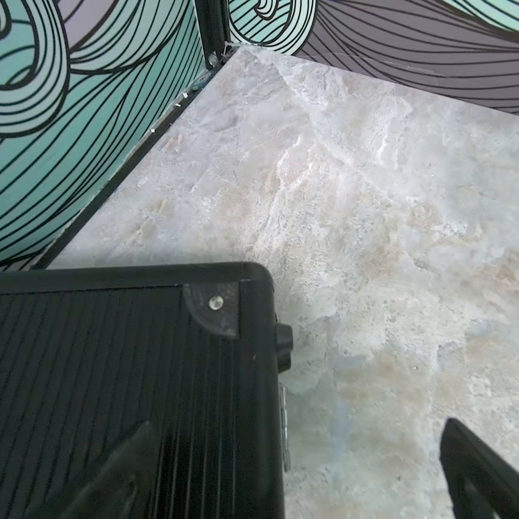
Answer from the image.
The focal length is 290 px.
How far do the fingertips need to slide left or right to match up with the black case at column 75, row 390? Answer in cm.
left: 9.2 centimeters

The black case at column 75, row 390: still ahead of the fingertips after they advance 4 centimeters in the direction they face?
nope

